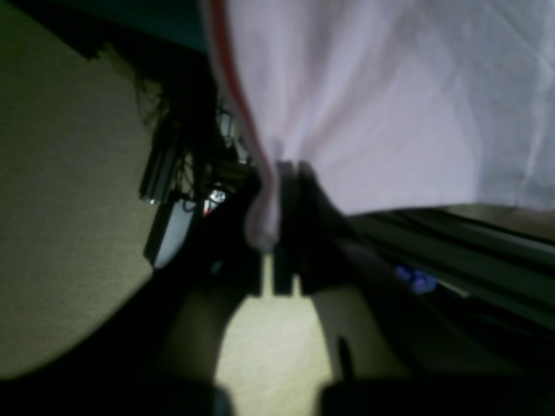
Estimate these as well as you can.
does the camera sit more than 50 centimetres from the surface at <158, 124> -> yes
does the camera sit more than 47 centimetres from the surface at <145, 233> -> yes
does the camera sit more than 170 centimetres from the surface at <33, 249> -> no
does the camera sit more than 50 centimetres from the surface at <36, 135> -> yes
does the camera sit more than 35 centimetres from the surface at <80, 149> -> yes
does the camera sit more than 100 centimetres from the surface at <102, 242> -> no
